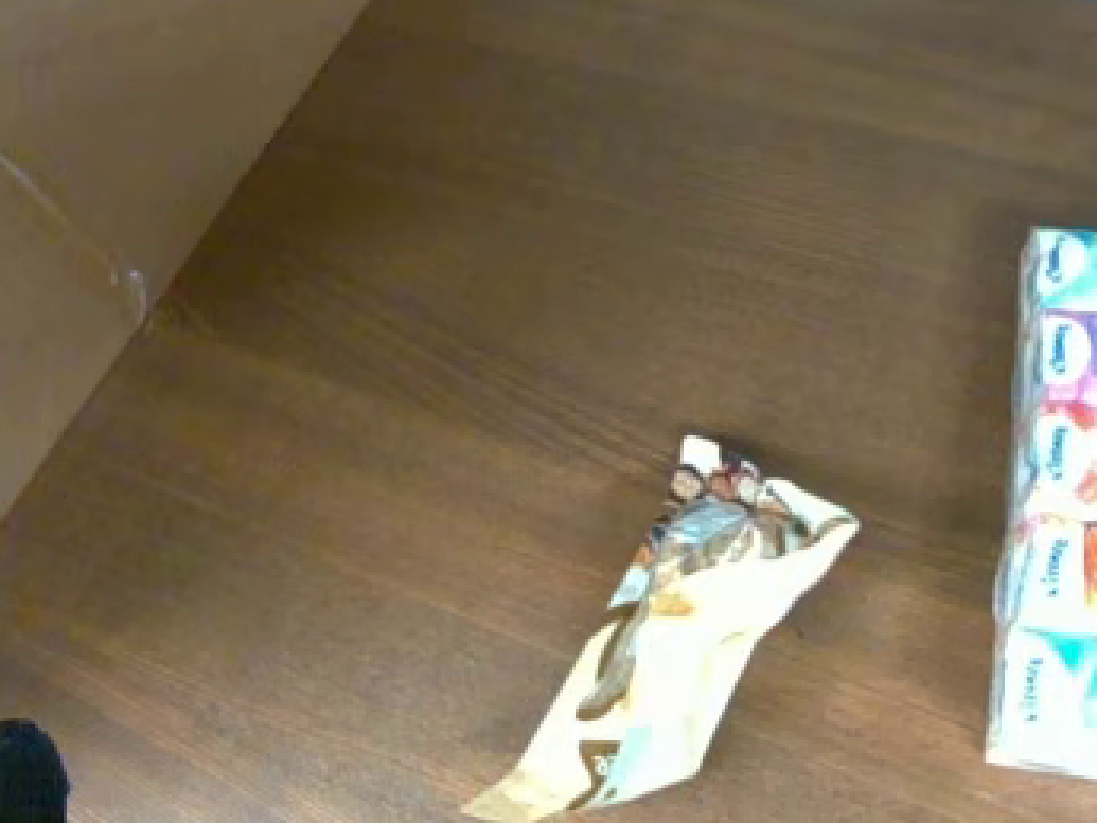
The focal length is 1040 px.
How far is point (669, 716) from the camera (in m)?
0.472
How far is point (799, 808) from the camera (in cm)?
47.6
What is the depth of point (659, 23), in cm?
72.2
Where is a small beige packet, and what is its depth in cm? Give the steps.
Pixel: (745, 541)
Opposite edges: (576, 808), (773, 481)
Size in pixels = √((773 − 576)² + (808 − 481)²) = 382 px
True size ≈ 17.5 cm
Depth = focal length × true size / size in pixels = 1040 × 17.5 / 382 = 47.6 cm
